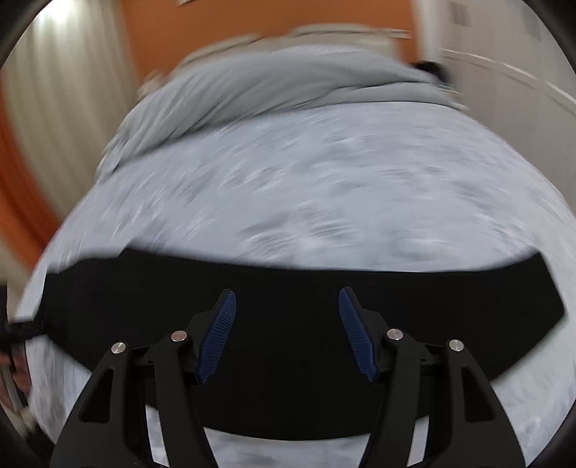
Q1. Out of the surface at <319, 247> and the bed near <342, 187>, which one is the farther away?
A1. bed near <342, 187>

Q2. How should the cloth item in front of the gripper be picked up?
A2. Pinch an edge and lift gently

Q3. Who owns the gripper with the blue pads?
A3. Can't tell from the photo

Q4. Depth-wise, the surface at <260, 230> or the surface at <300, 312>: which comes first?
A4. surface at <300, 312>

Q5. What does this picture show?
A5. A black garment that looks like pants is spread out on a bed with pale bedding, with two blue-padded gripper fingers in front of it.

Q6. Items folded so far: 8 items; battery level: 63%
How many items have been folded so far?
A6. 8 items

